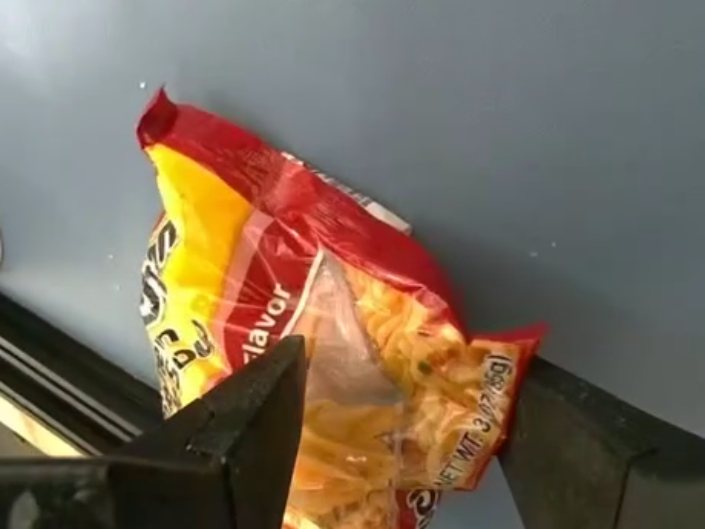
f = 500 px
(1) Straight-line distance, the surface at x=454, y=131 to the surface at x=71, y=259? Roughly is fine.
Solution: ~0.18 meters
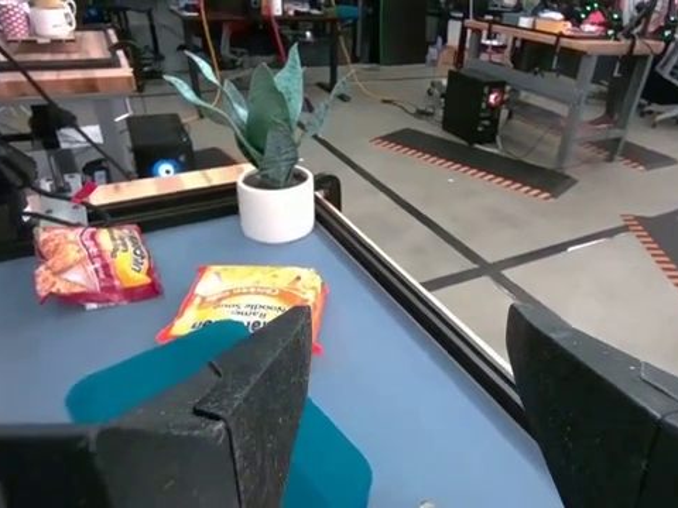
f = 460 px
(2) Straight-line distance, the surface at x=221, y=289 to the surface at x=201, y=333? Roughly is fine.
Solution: ~0.10 meters
